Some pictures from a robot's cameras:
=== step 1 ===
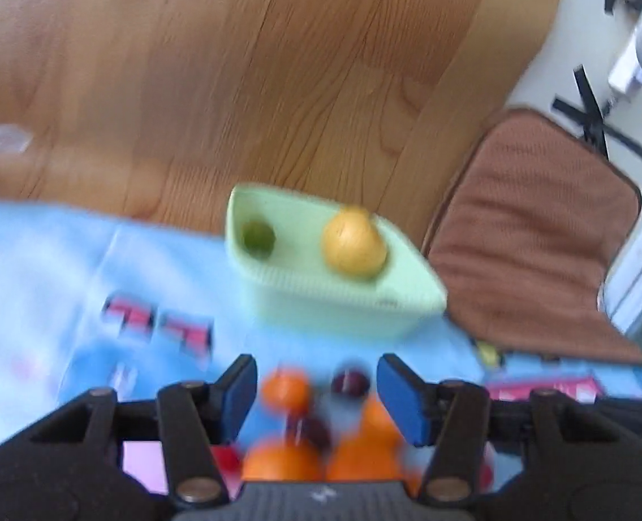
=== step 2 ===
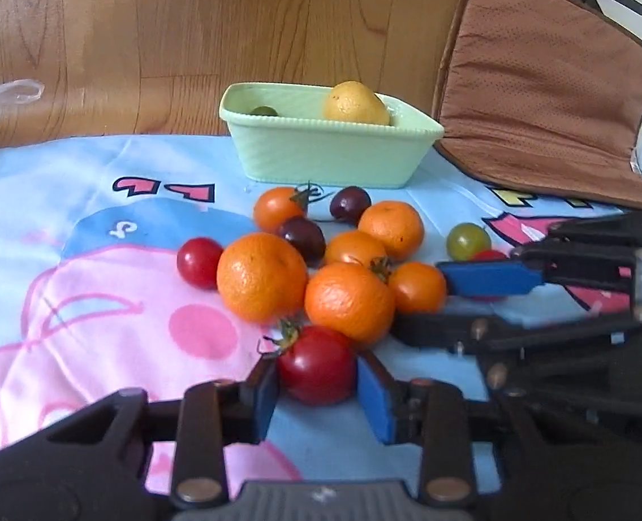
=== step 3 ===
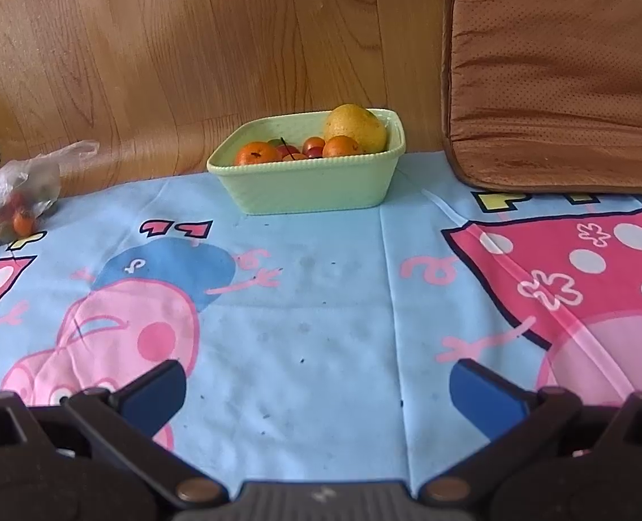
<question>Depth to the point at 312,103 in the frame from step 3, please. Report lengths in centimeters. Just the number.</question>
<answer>47.8</answer>
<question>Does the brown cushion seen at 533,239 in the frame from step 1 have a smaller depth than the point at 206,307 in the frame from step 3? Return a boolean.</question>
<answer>false</answer>
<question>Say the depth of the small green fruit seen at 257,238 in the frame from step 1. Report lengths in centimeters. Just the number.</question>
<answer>39.2</answer>
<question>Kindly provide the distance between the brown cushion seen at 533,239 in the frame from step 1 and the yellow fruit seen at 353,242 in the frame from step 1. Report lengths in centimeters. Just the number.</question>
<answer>27.9</answer>
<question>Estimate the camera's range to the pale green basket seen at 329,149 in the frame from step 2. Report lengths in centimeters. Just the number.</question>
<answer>29.0</answer>
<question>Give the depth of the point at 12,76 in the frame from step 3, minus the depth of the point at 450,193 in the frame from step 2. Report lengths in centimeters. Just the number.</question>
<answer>11.1</answer>
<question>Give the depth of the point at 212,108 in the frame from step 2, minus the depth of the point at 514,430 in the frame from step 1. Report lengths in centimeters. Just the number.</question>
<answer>33.2</answer>
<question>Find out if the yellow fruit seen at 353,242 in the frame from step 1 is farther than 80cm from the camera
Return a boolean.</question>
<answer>false</answer>
